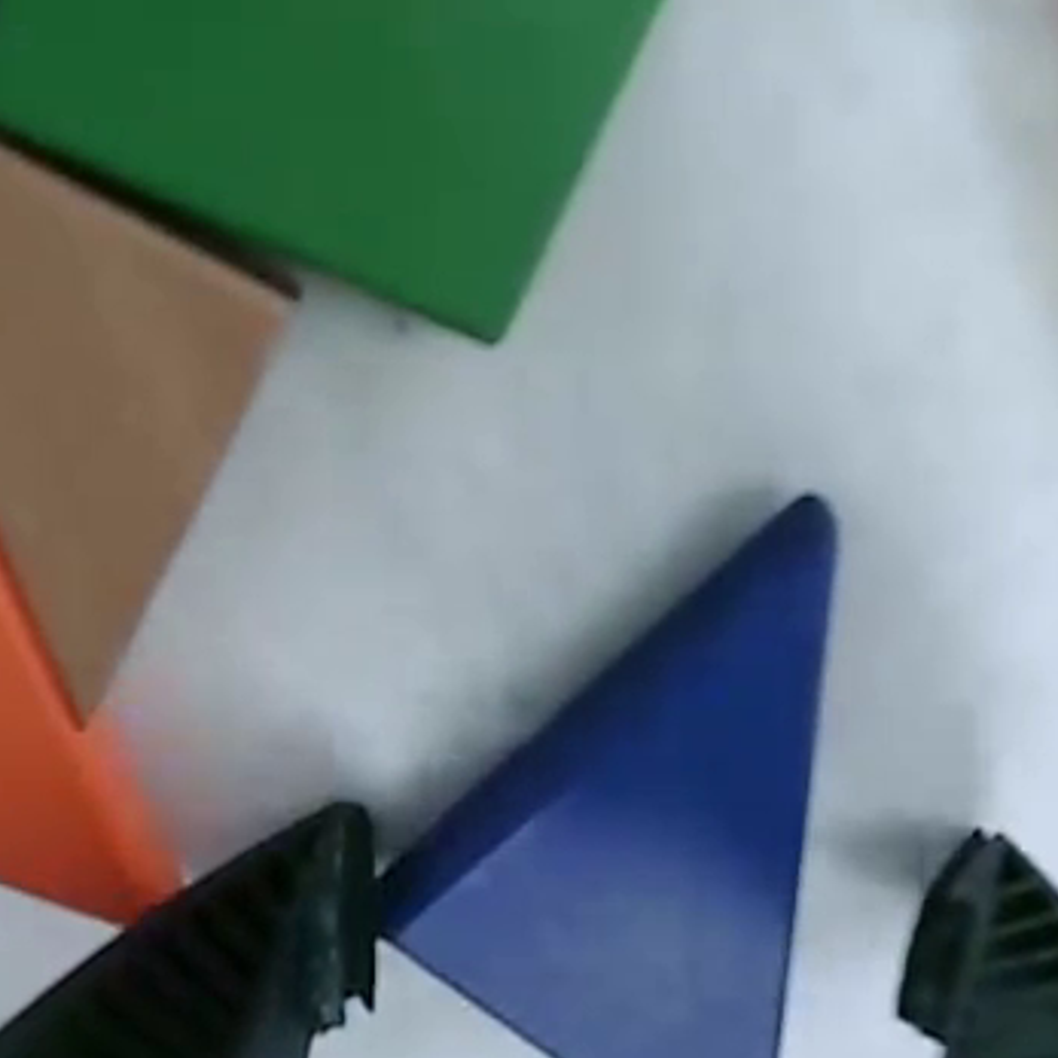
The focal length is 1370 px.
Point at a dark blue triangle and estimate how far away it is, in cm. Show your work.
Position in the image: (602, 894)
Edges: (459, 805), (801, 847)
Span in the image = √((801 − 459)² + (847 − 805)²) = 345 px
True span ≈ 2.9 cm
Distance = focal length × true span ÷ span in the image = 1370 × 2.9 ÷ 345 = 11.5 cm
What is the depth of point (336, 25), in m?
0.082
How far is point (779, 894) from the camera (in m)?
0.116
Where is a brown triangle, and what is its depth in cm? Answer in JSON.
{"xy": [86, 352], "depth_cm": 9.0}
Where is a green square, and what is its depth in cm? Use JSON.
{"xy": [385, 126], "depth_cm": 8.5}
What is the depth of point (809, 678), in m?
0.107
